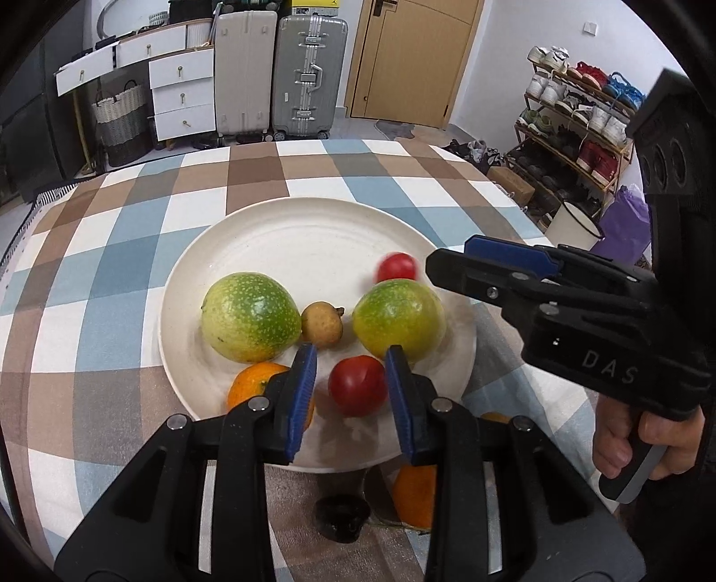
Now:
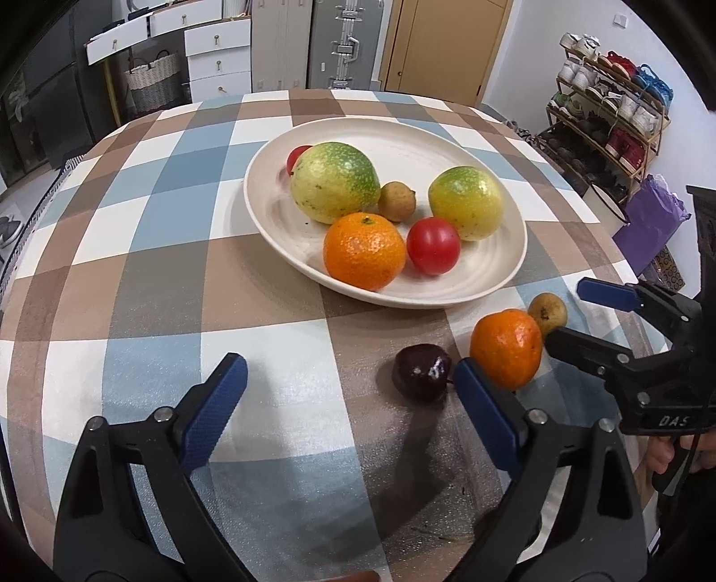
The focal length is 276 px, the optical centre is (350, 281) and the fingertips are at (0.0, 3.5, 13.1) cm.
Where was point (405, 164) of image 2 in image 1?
[344, 249]
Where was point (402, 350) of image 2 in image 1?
[324, 498]
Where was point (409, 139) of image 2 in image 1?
[349, 217]
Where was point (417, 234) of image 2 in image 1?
[337, 378]
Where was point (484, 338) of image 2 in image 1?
[405, 492]
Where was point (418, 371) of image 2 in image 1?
[336, 528]
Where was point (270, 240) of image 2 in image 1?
[175, 389]
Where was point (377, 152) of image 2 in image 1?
[312, 238]
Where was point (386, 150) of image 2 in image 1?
[323, 234]
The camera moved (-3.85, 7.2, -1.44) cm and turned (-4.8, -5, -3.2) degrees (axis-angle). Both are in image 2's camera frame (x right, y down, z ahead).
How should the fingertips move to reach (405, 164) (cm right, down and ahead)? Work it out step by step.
Same point in image 1: (344, 249)
Lens distortion: too large to triangulate
Depth: about 25.2 cm
Right of the camera: about 5.5 cm
Down from the camera: about -11.6 cm
Offset = (right, down, depth) - fingertips = (5.5, -11.6, 25.2) - (0.0, 3.5, 13.1) = (5.5, -15.1, 12.1) cm
Would closing now pinch that exact spot? no
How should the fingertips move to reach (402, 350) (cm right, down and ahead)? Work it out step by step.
Same point in image 1: (324, 498)
Lens distortion: too large to triangulate
Depth: about 13.6 cm
Right of the camera: about 2.7 cm
Down from the camera: about 3.5 cm
Offset = (right, down, depth) - fingertips = (2.7, 3.5, 13.6) - (0.0, 3.5, 13.1) = (2.7, 0.0, 0.5) cm
Would closing now pinch that exact spot? maybe
